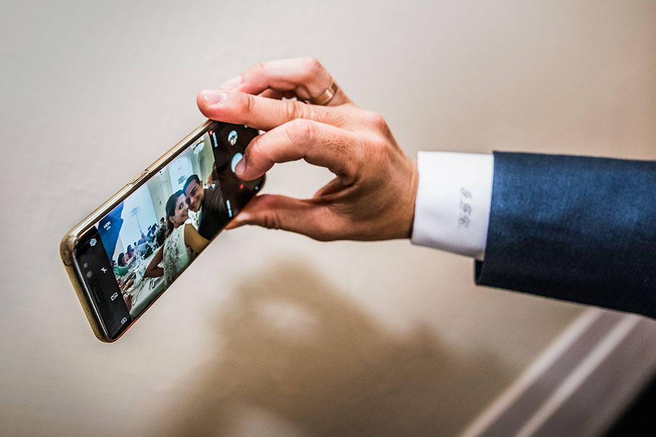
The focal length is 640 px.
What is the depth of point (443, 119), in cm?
54.4
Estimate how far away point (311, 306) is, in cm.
51.0
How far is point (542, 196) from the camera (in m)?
0.42
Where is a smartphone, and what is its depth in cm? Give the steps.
Position in the image: (157, 226)
Edge pixels: (84, 308), (247, 128)
Size in pixels = sqrt((247 - 84)^2 + (308 - 128)^2) = 243 px
Physical size ≈ 13.5 cm
Depth = focal length * physical size / size in pixels = 640 * 13.5 / 243 = 35.6 cm
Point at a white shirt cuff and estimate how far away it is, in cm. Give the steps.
Position in the image: (453, 201)
Edge pixels: (451, 251), (455, 153)
Size in pixels = sqrt((455 - 451)^2 + (251 - 153)^2) = 98 px
Physical size ≈ 7.0 cm
Depth = focal length * physical size / size in pixels = 640 * 7.0 / 98 = 45.7 cm
